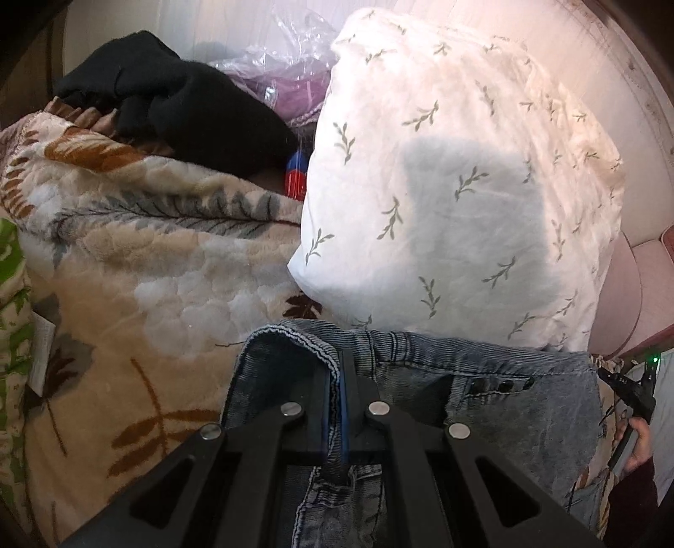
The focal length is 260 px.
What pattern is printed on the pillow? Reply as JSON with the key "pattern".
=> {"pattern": "small leafy sprigs"}
Distance from camera to the plush leaf-print blanket located at (139, 261): does it exceed 3 inches?
=> Yes.
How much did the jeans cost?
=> Can't tell from the photo.
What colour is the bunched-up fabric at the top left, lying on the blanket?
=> The bunched-up fabric is black.
What is the Euclidean distance between pixel (339, 140) and the plush leaf-print blanket located at (139, 261)?
=> 7.0 inches.
How far does pixel (368, 300) lie from the point of view of this shot?
=> 7.1 inches.
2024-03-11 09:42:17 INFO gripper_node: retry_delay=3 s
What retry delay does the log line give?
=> 3 s
